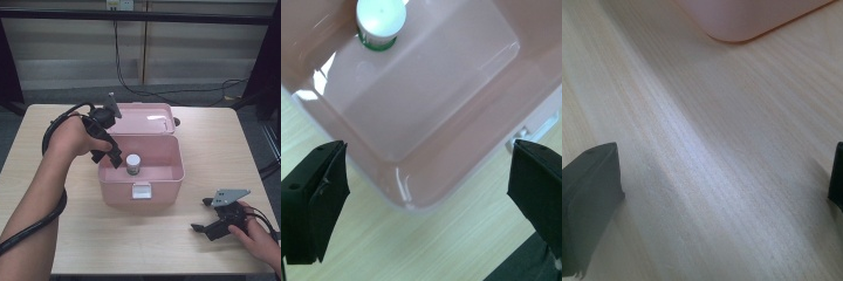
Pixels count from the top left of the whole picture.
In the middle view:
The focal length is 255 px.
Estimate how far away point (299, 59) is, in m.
0.245
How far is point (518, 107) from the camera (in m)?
0.178
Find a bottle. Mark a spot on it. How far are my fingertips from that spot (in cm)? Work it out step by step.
Where the fingertips would meet: pixel (425, 157), depth ≈ 11.4 cm
Bottle: pixel (381, 20), depth ≈ 20.1 cm
Ahead = object depth - fingertip depth = 20.1 - 11.4 = 8.7 cm
Right of the fingertips ≈ -2.8 cm
Down from the fingertips ≈ -10.3 cm
Total distance = sqrt(ahead^2 + right^2 + down^2) = sqrt(8.7^2 + (-2.8)^2 + (-10.3)^2) = 13.8 cm
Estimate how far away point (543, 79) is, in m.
0.188
